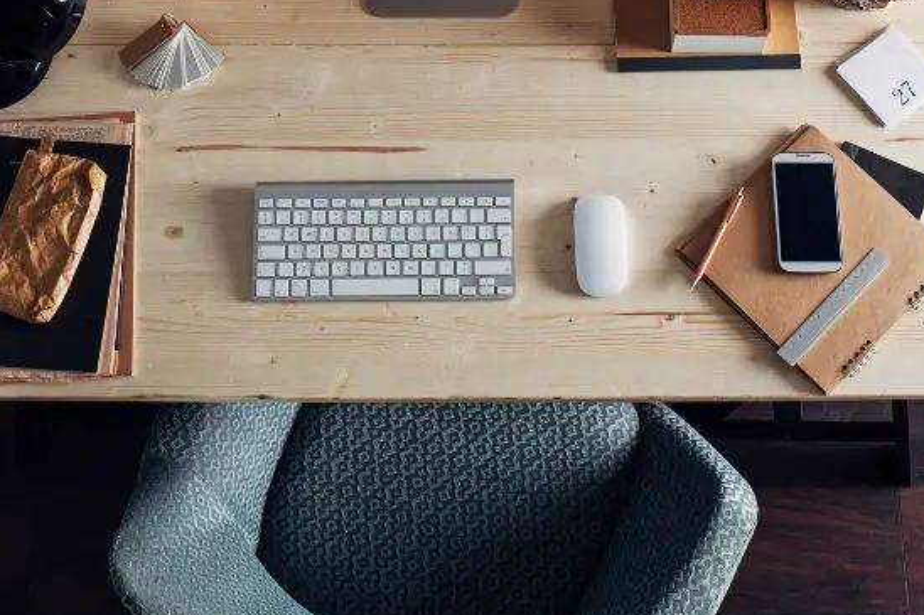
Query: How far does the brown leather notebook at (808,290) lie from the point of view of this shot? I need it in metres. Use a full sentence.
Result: From the lens, the brown leather notebook at (808,290) is about 1.611 metres away.
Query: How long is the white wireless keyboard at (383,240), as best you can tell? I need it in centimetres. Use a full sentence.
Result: The longest visible dimension of the white wireless keyboard at (383,240) is 27.9 centimetres.
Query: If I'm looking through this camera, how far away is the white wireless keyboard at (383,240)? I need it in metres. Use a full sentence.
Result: The distance from the camera to the white wireless keyboard at (383,240) is 1.646 metres.
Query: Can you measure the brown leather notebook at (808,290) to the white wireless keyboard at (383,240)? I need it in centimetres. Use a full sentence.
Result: The direct distance between the brown leather notebook at (808,290) and the white wireless keyboard at (383,240) works out to 45.4 centimetres.
